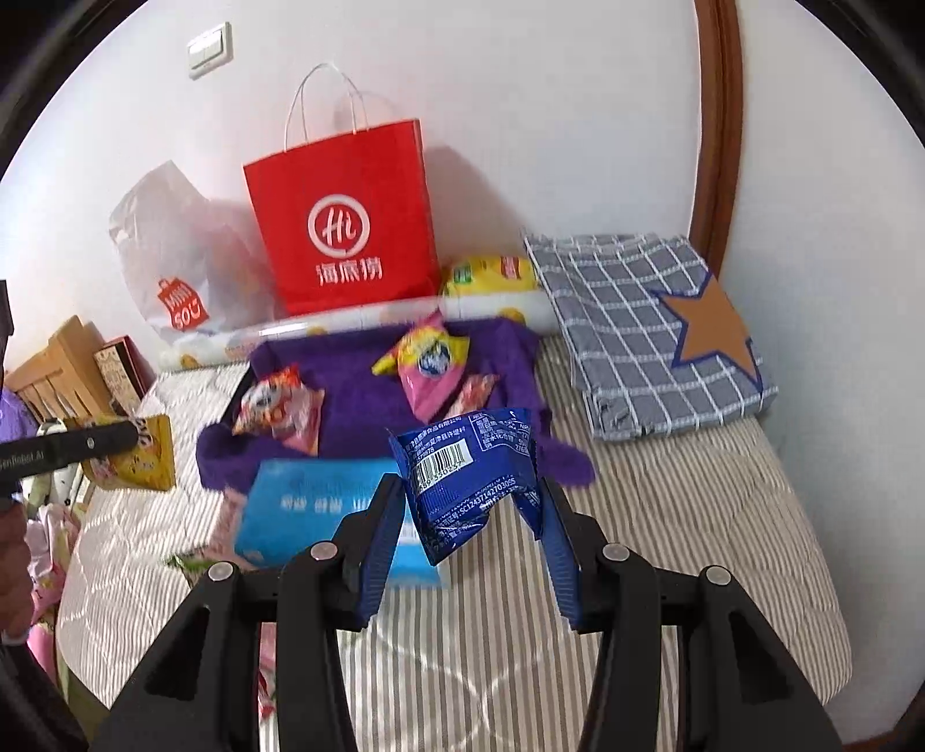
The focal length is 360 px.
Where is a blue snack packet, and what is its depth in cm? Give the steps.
Location: (468, 469)
Opposite edges: (407, 500), (536, 467)
Span in pixels = sqrt((536 - 407)^2 + (500 - 467)^2) = 133 px
Physical span: about 4.3 cm
Distance = focal length * physical span / span in pixels = 360 * 4.3 / 133 = 11.6 cm
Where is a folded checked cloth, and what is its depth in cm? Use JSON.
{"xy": [647, 319], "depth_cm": 39.6}
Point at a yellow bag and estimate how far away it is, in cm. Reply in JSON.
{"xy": [492, 275], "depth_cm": 49.3}
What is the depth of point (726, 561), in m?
0.220
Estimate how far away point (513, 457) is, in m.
0.112
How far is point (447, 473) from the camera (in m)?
0.109
